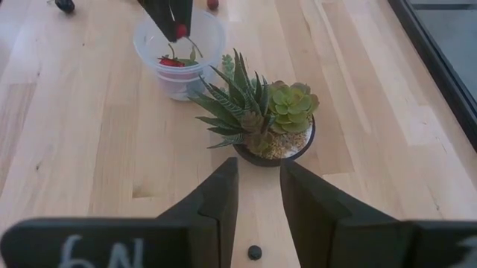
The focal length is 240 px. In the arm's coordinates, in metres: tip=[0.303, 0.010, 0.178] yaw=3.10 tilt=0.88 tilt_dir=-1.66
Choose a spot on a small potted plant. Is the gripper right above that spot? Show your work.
Small potted plant: pixel (260, 112)
Going straight down, the gripper lands at: (236, 232)
Error right in the picture ≈ 0.017 m
Error up in the picture ≈ 0.100 m
Picture right, in the arm's axes = (cos(yaw), sin(yaw)) = (cos(3.10), sin(3.10)) = (-0.999, 0.042)
Picture up, in the arm's axes = (-sin(yaw), cos(yaw)) = (-0.042, -0.999)
Move = error right × picture right + error up × picture up = 0.017 × (-0.999, 0.042) + 0.100 × (-0.042, -0.999) = (-0.021, -0.099) m
Goal = tip + move = (0.303, 0.010) + (-0.021, -0.099) = (0.282, -0.089) m
Distance to move = √((-0.021)² + (-0.099)²) = 0.101 m
Lined up (within 0.02 m)? 0.101 ≥ 0.02, so no
